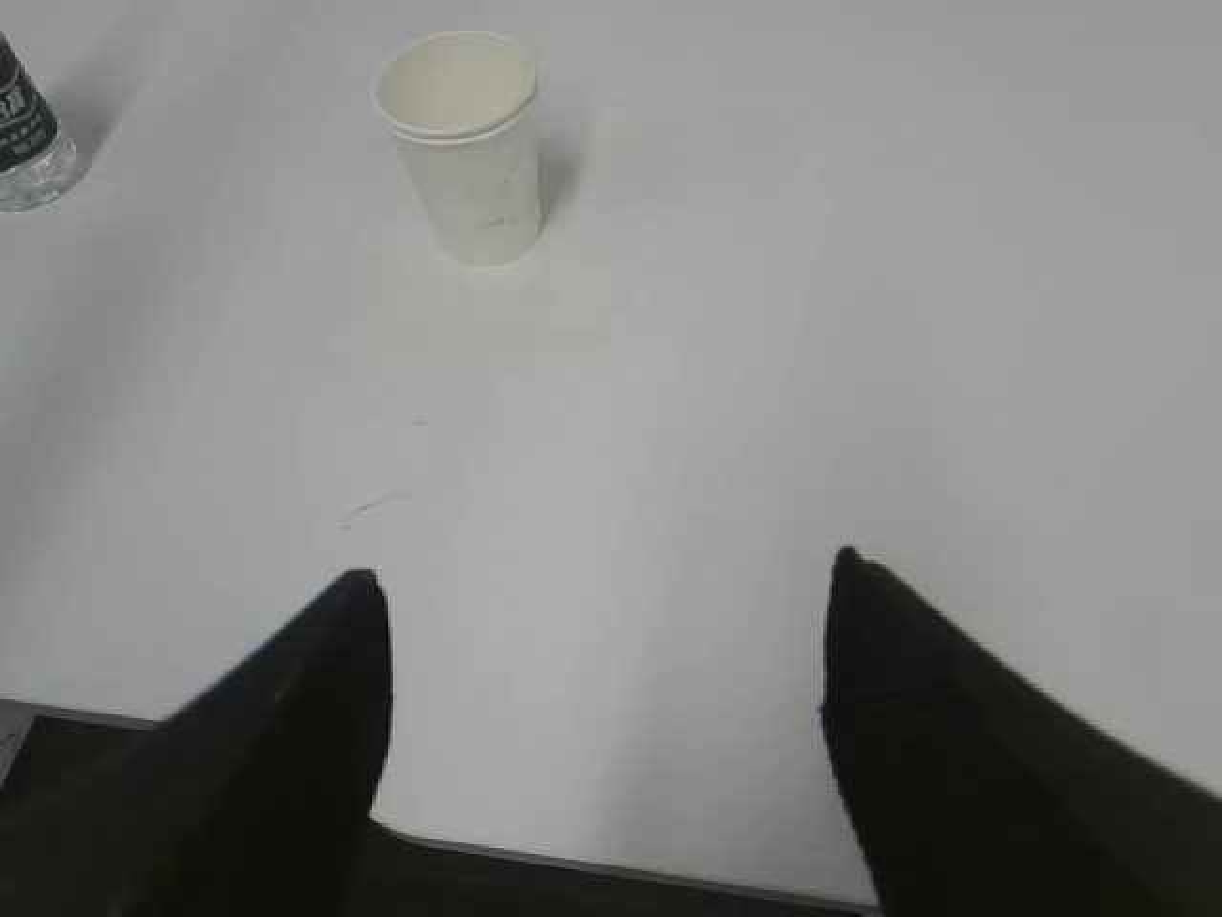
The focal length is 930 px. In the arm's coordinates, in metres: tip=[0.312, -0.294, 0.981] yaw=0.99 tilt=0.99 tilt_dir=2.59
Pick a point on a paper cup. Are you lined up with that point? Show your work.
Paper cup: pixel (455, 94)
Spot straight below the gripper: (630, 858)
Error right in the image ≈ -0.071 m
Error up in the image ≈ 0.322 m
Image right, in the arm's axes = (cos(yaw), sin(yaw)) = (cos(0.99), sin(0.99)) = (0.549, 0.836)
Image up, in the arm's axes = (-sin(yaw), cos(yaw)) = (-0.836, 0.549)
Move = error right × image right + error up × image up = -0.071 × (0.549, 0.836) + 0.322 × (-0.836, 0.549) = (-0.308, 0.117) m
Goal = tip + move = (0.312, -0.294) + (-0.308, 0.117) = (0.004, -0.177) m
Length of the move = √((-0.308)² + 0.117²) = 0.329 m
Lined up (within 0.02 m)? 0.329 ≥ 0.02, so no
